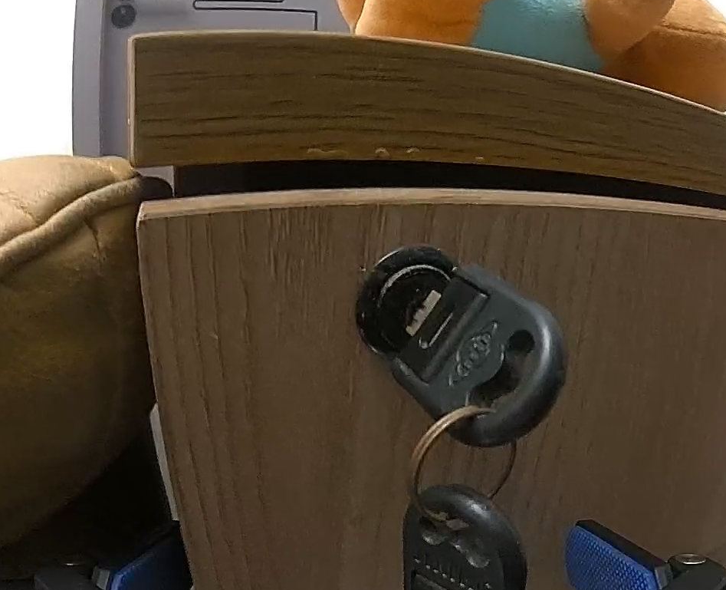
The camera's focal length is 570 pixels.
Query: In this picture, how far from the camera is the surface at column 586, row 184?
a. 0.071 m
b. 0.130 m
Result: b
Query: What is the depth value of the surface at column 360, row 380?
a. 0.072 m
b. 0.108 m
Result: b
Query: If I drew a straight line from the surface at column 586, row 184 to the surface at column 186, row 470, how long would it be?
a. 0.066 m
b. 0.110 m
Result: b
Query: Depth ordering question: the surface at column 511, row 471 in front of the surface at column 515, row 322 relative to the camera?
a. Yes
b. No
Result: b
